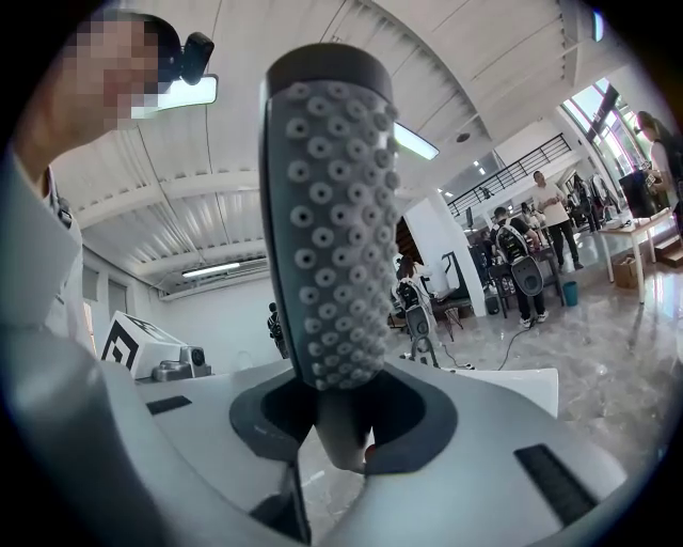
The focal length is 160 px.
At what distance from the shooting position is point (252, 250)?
2872 millimetres

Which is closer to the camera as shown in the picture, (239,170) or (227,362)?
(239,170)

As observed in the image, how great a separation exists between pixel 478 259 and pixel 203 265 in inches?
228.75

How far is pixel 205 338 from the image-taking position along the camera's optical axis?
2965 mm

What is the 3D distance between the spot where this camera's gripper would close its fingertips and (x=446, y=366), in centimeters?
218.5

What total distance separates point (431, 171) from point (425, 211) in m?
1.12

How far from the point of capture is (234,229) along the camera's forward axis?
2.31 metres

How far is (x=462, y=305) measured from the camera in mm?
2732

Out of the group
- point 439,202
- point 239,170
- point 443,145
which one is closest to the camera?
point 239,170

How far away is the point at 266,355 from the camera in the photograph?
3.56 metres

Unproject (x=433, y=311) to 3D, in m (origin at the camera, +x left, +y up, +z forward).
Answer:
(-1.948, -0.782, 3.279)

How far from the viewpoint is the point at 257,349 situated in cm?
350.2

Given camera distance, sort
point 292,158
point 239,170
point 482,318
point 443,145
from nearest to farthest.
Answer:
point 292,158 < point 239,170 < point 443,145 < point 482,318

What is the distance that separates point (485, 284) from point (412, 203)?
91.63 inches

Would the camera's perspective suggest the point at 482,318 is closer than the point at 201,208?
No

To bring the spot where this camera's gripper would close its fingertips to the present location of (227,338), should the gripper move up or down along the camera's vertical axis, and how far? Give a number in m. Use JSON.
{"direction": "down", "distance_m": 1.435}

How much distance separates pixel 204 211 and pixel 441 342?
3.86 meters

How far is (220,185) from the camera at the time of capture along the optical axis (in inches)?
50.07

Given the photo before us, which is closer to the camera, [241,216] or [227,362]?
[241,216]

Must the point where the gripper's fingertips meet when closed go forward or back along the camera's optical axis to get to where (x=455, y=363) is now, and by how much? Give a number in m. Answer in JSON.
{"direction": "forward", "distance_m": 1.469}

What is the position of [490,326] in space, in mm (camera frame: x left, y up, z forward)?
(-2240, -779, 1950)

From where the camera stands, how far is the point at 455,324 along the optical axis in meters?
2.68

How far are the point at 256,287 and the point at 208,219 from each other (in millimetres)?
2427

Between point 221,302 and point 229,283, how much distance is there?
0.56m

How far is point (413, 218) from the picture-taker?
3527 millimetres

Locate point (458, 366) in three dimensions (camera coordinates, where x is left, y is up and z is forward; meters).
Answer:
(-1.290, -1.041, 1.489)

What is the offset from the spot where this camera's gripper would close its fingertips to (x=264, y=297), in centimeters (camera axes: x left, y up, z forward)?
(213.1, -51.3, 386.3)
